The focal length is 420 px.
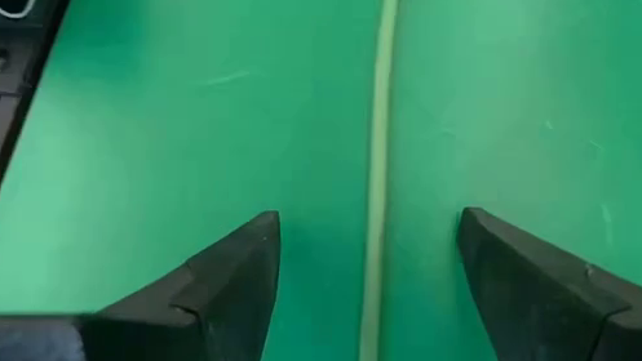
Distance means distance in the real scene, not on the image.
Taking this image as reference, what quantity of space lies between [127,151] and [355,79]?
0.073 meters

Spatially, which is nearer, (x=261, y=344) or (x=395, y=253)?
(x=261, y=344)

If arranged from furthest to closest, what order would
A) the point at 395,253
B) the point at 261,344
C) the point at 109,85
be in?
the point at 109,85 > the point at 395,253 > the point at 261,344

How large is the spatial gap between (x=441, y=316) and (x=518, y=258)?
0.035m

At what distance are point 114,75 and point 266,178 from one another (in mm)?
62

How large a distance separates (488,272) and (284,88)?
0.250ft

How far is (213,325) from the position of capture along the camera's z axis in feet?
0.207

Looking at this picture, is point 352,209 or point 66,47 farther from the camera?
point 66,47

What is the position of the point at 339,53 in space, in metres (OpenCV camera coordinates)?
(0.006, -0.039, 0.127)

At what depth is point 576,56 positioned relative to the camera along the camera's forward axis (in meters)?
0.118

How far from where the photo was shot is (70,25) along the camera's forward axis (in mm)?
141

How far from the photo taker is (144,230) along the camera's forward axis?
0.122 m

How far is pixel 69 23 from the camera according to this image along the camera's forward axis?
0.464 ft

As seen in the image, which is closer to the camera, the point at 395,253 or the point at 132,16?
the point at 395,253

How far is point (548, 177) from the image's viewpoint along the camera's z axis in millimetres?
112

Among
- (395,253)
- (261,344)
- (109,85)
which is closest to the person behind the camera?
(261,344)

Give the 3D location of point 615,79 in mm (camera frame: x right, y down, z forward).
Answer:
(84, -29, 116)

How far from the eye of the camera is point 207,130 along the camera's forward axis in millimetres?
127

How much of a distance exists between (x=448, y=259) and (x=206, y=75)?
90 mm

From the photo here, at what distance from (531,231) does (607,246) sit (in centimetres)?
1.9

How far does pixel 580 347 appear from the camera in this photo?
0.065m

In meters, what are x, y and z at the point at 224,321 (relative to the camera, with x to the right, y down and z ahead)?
(-0.015, 0.022, 0.067)

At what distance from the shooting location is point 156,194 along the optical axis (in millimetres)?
124
